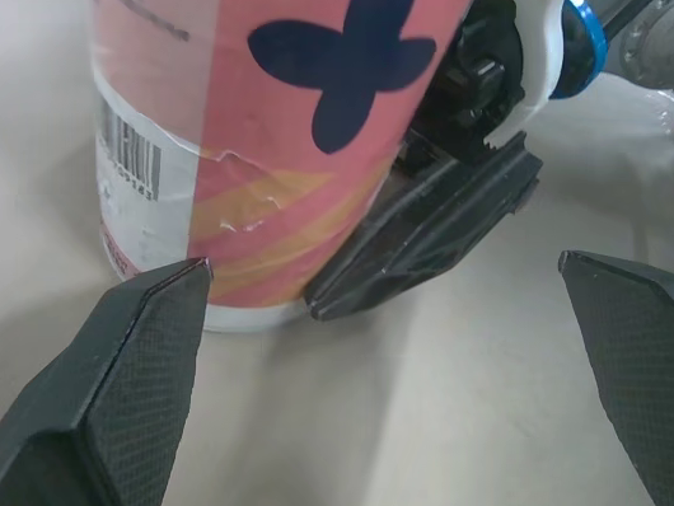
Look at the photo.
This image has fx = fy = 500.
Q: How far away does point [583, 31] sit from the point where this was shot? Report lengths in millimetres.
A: about 165 mm
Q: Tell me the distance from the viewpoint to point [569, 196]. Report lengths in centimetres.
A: about 22.7 cm
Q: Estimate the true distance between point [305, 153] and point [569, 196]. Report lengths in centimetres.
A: about 17.8 cm
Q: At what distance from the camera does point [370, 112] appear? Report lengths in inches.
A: about 3.4 in
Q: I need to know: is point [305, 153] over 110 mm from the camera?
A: nope
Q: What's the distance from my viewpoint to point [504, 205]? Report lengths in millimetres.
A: about 144 mm
